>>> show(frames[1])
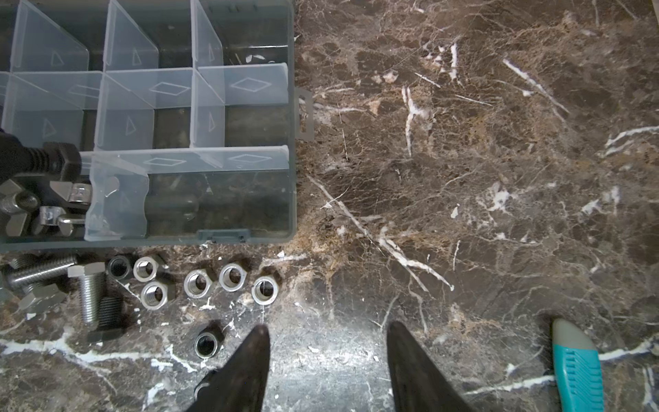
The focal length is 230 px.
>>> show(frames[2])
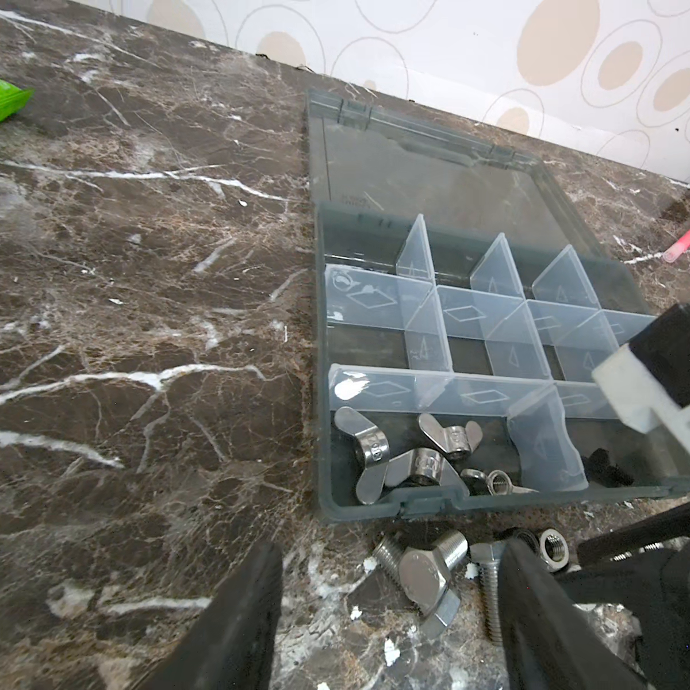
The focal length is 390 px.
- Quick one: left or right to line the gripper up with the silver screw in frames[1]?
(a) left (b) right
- a
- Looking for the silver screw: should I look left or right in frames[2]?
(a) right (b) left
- a
